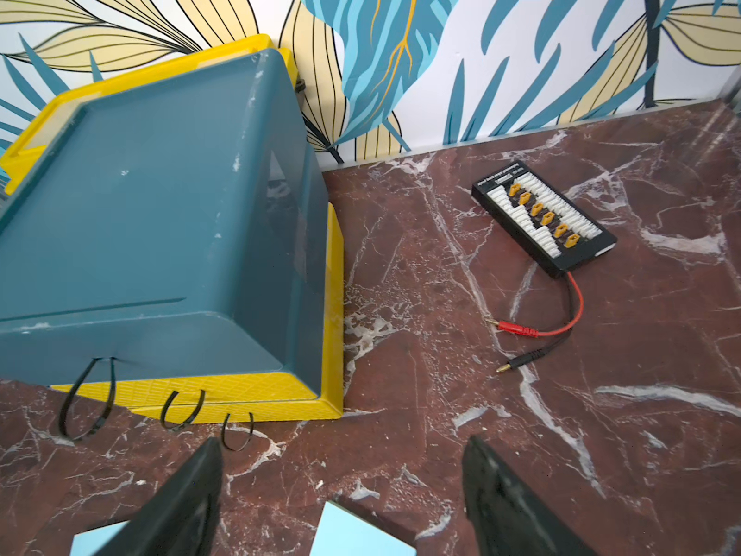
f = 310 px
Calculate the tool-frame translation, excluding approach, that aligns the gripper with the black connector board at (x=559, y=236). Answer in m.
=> 0.230 to the right and 0.027 down
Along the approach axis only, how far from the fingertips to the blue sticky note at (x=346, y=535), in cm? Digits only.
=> 7.5
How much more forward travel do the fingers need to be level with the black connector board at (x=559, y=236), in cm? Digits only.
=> 25.2
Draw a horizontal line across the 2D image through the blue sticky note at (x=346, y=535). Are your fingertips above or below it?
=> above
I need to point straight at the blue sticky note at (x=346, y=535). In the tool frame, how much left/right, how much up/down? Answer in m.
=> 0.004 to the right and 0.201 down
